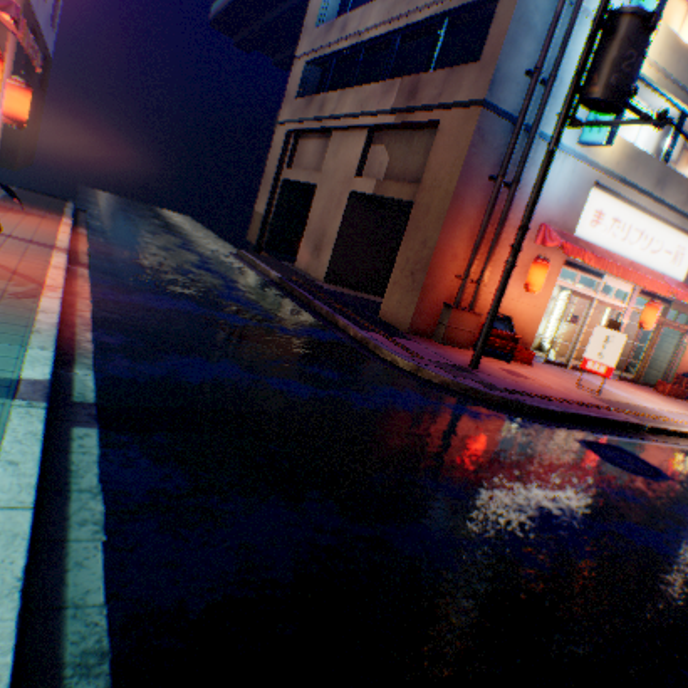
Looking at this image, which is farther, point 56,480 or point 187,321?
point 187,321

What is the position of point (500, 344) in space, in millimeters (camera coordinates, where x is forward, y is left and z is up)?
(13683, -4127, -23)

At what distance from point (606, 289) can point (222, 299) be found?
1413 centimetres

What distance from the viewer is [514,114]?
12814 mm

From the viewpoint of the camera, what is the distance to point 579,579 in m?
4.45

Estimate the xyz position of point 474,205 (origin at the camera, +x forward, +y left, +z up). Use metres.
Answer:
(13.16, -3.28, 3.44)

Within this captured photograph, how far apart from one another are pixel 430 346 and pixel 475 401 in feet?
11.0

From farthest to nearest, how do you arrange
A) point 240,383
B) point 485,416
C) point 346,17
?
point 346,17 > point 485,416 > point 240,383

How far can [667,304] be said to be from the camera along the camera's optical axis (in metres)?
17.7

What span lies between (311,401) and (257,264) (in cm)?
1260

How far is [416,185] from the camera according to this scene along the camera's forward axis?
1485cm

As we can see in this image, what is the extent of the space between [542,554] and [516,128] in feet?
35.6

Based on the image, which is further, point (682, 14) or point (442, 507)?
point (682, 14)

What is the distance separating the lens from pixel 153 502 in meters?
3.89

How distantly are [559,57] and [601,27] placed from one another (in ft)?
11.2

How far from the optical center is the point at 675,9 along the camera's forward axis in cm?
1502

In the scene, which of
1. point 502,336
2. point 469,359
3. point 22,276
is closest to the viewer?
point 22,276

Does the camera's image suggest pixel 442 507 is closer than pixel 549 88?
Yes

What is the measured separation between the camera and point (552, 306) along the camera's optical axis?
17.9 meters

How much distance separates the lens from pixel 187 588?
3.16m

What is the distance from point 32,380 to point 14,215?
982 centimetres

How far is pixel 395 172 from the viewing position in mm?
16581

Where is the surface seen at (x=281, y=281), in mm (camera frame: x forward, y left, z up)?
(16494, 1833, 1900)
